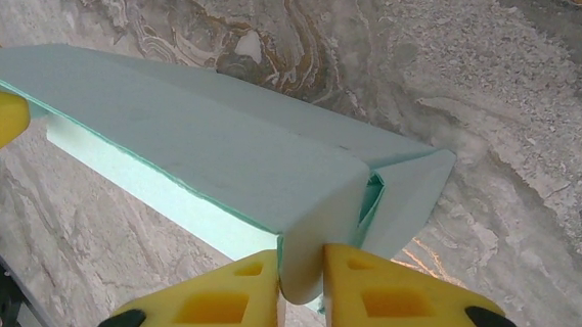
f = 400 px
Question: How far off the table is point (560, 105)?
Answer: It's 0 millimetres up.

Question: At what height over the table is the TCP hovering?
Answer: The tips are 116 millimetres up.

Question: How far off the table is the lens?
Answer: It's 198 millimetres up.

